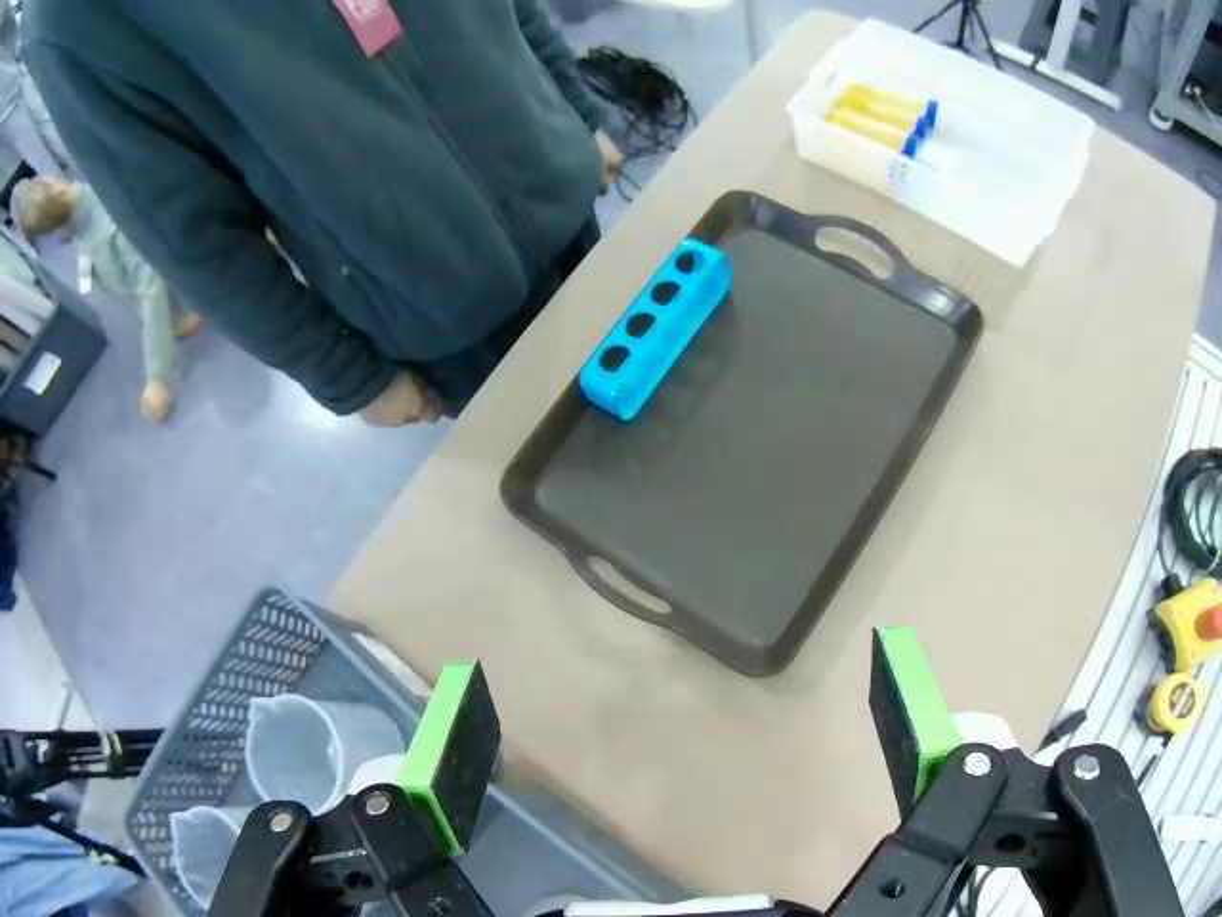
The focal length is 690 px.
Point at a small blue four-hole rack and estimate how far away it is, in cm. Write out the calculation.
Position in the image: (653, 331)
Edges: (597, 407), (717, 248)
Apparent span = √((717 − 597)² + (407 − 248)²) = 199 px
Physical span ≈ 17.8 cm
Depth = focal length × physical span ÷ apparent span = 690 × 17.8 ÷ 199 = 61.7 cm
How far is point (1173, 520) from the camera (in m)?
0.592
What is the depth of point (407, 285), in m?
0.616
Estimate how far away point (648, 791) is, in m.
0.513
